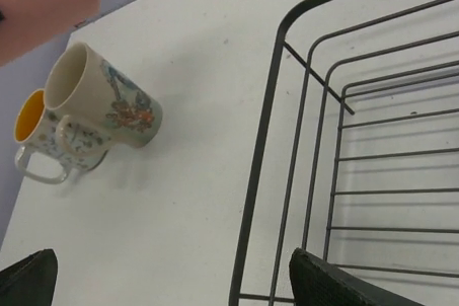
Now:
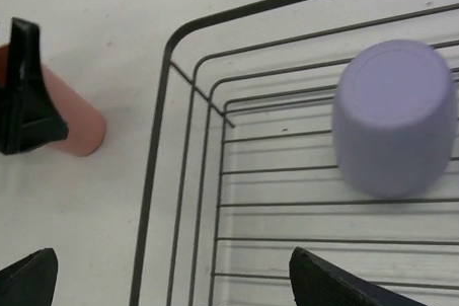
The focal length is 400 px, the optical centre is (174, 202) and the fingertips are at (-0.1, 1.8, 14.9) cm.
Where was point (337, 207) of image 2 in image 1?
out of view
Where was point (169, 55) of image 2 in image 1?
[283, 36]
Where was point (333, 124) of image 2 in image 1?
out of view
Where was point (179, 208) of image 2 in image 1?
[288, 196]
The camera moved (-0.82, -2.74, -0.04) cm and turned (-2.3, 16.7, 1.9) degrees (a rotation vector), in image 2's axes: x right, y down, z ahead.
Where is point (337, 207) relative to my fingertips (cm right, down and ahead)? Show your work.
Match in image 1: out of view, so can't triangulate
Depth ~ 32.7 cm
Right of the camera ~ 13.5 cm
Down from the camera ~ 0.4 cm
From the fingertips = (right, down, depth) - fingertips = (13.5, 0.4, 32.7) - (-0.1, 1.8, 14.9) = (13.6, -1.4, 17.8) cm
Would the fingertips close on that exact spot? no
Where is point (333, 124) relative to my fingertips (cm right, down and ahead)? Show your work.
Match in image 1: out of view, so can't triangulate
Depth ~ 24.4 cm
Right of the camera = (x - centre x) * depth / focal length = (333 - 174) * 24.4 / 400 = 9.7 cm
Down from the camera = (y - centre y) * depth / focal length = (124 - 202) * 24.4 / 400 = -4.8 cm
From the fingertips = (right, down, depth) - fingertips = (9.7, -4.8, 24.4) - (-0.1, 1.8, 14.9) = (9.8, -6.6, 9.5) cm
Would the fingertips close on that exact spot? no
